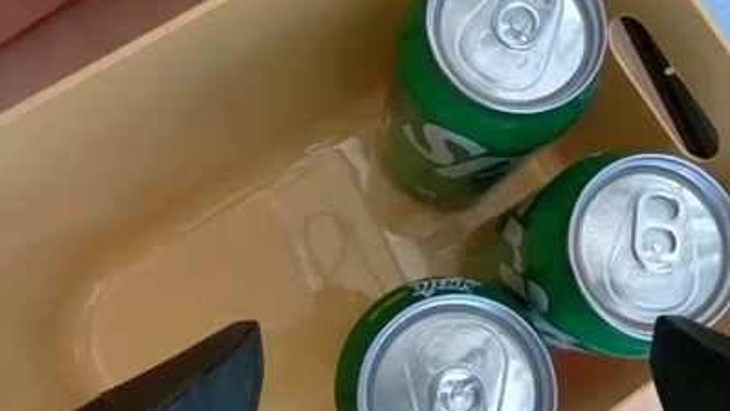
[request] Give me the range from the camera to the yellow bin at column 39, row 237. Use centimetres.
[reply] The depth is 22.6 centimetres.
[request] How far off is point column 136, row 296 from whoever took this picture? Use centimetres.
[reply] It's roughly 27.9 centimetres from the lens.
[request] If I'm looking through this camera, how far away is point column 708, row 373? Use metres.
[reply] It's 0.086 metres away.
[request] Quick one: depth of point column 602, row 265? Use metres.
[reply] It's 0.166 metres away.
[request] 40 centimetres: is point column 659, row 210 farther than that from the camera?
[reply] no
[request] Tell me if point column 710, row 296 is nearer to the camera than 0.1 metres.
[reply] no
